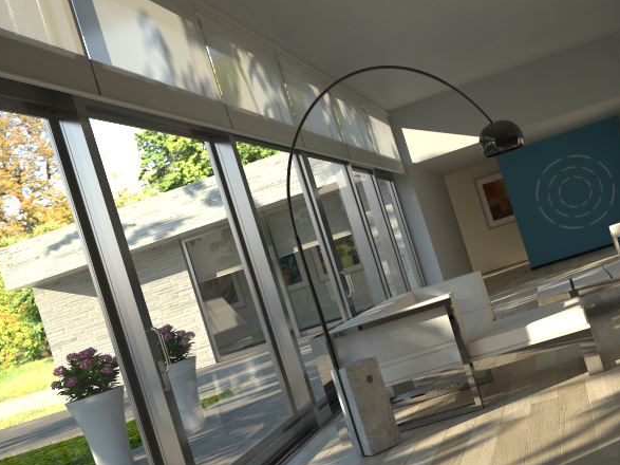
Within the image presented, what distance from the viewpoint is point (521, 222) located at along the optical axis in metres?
16.7

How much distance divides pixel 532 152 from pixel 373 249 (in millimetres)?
7652

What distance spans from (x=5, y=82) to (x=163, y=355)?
58.0 inches

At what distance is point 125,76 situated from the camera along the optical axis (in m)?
4.94

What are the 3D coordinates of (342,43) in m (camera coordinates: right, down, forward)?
(0.32, -1.80, 8.98)

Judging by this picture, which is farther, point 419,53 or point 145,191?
point 419,53

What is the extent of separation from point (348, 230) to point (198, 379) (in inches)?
170

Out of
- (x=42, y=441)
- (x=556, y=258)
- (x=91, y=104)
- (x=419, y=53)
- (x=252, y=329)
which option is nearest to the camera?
(x=42, y=441)

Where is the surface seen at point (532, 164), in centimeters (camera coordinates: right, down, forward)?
(402, -123, 1663)

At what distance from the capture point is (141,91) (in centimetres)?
508

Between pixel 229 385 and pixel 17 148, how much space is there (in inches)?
74.1

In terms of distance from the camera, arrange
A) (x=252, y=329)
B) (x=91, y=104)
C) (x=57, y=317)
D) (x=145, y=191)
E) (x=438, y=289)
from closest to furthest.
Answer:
1. (x=57, y=317)
2. (x=91, y=104)
3. (x=145, y=191)
4. (x=252, y=329)
5. (x=438, y=289)

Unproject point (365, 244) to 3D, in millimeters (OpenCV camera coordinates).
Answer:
(587, 127, 9771)

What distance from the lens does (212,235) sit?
588cm

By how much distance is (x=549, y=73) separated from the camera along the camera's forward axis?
13.2m

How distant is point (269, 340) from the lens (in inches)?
247

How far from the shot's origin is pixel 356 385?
15.9 feet

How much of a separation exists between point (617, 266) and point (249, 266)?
3344 mm

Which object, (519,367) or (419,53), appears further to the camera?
(419,53)

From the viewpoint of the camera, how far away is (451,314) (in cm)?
511

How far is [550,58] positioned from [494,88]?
0.90 meters

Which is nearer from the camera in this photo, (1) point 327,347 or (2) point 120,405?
(2) point 120,405

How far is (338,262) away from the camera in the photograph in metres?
8.19
